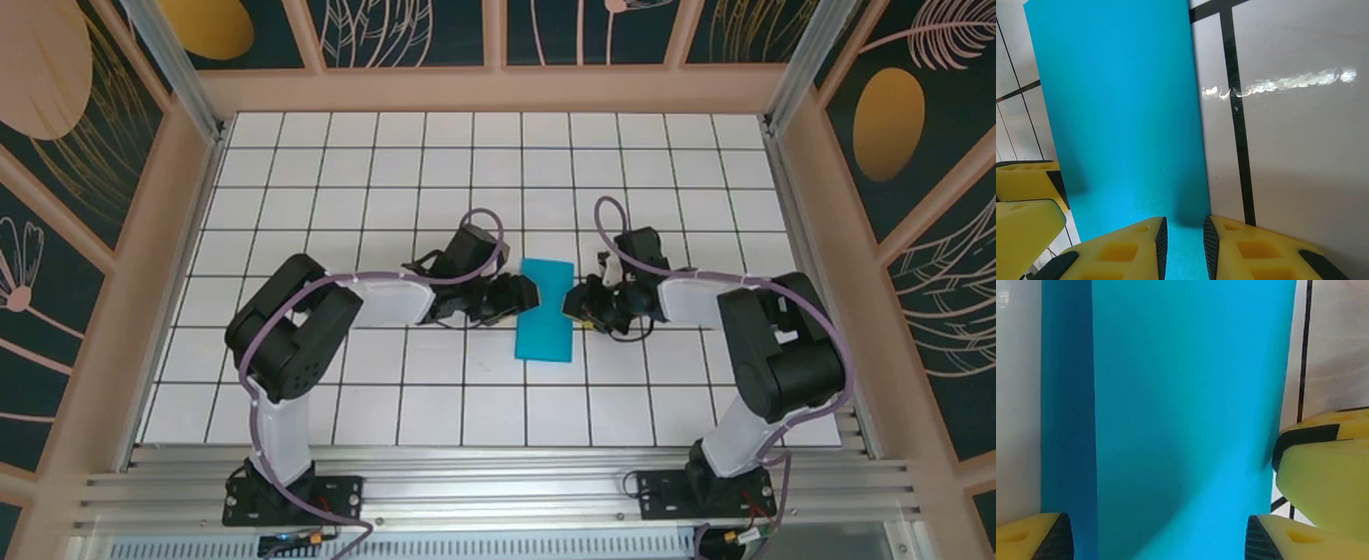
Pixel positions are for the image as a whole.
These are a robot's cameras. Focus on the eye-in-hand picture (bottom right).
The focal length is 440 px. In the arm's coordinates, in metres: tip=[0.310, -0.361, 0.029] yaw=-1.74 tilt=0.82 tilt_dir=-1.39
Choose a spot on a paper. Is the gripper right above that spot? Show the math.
Paper: at (1177, 327)
Where the gripper would land: (1124, 514)
Gap right in the picture ≈ 0.018 m
Gap up in the picture ≈ 0.042 m
Picture right, in the arm's axes = (cos(yaw), sin(yaw)) = (cos(-1.74), sin(-1.74)) = (-0.168, -0.986)
Picture up, in the arm's axes = (-sin(yaw), cos(yaw)) = (0.986, -0.168)
Move = gap right · picture right + gap up · picture up = 0.018 · (-0.168, -0.986) + 0.042 · (0.986, -0.168) = (0.038, -0.025) m
Goal = tip + move = (0.310, -0.361) + (0.038, -0.025) = (0.348, -0.386) m
Distance to move = √(0.038² + (-0.025)²) = 0.045 m
Lined up (within 0.02 m)? 0.045 ≥ 0.02, so no
